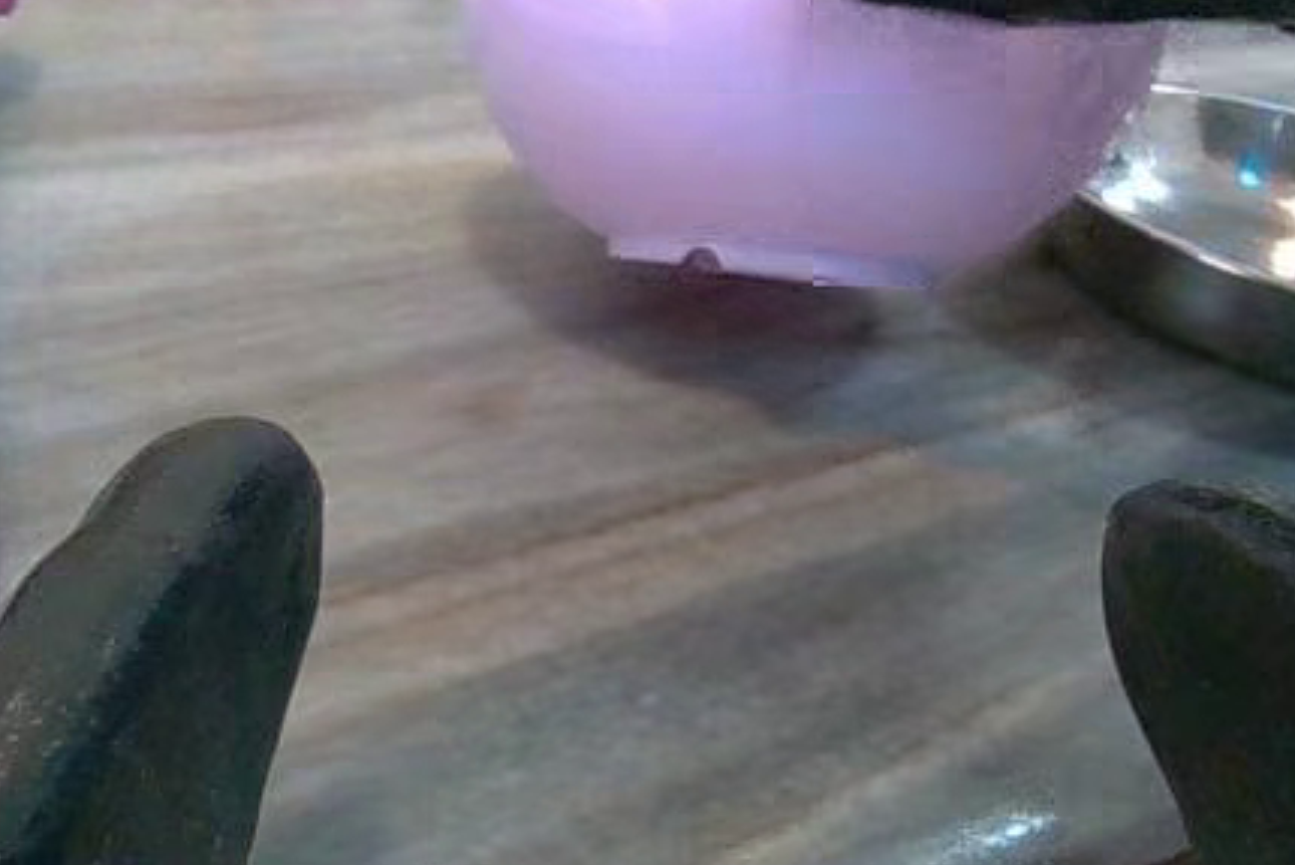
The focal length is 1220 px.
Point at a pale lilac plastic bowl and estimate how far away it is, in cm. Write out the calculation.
Pixel: (736, 116)
Opposite edges: (471, 48), (1157, 48)
Size in pixels = 1157 - 471 = 686 px
Physical size: about 11.7 cm
Distance from the camera = focal length * physical size / size in pixels = 1220 * 11.7 / 686 = 20.8 cm
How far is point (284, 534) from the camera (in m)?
0.091
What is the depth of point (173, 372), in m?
0.224
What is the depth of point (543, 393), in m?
0.235
